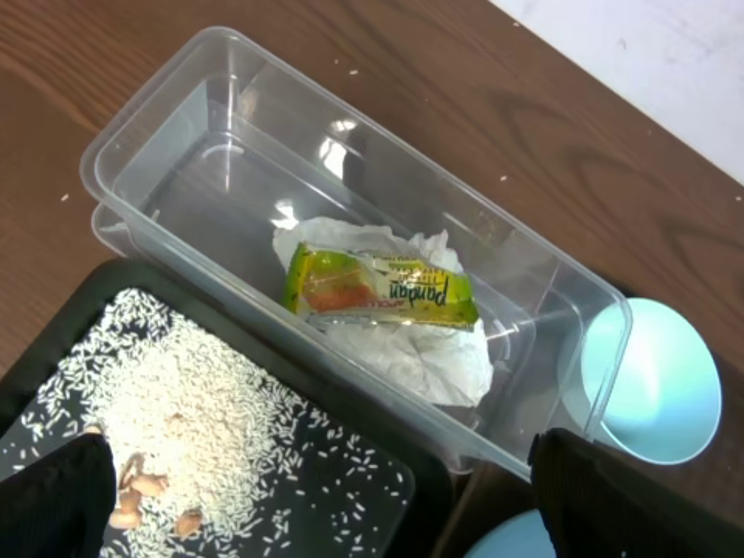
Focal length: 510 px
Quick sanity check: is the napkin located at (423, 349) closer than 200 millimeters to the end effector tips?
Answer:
no
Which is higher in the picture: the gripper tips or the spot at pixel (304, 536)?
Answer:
the gripper tips
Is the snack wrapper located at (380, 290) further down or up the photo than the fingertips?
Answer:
up
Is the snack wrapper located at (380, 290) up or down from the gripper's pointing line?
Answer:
down
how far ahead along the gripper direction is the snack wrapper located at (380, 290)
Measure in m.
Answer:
0.239 meters
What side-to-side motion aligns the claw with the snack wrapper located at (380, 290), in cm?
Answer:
4.2 centimeters right
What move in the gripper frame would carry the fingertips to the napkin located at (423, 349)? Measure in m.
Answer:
0.073 meters right, then 0.127 meters down, then 0.227 meters forward
